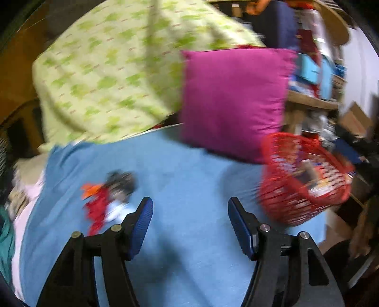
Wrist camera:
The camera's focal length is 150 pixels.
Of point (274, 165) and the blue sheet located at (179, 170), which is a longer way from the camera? The blue sheet located at (179, 170)
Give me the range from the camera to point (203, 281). 185 millimeters
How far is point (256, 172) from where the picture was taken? 409 millimeters
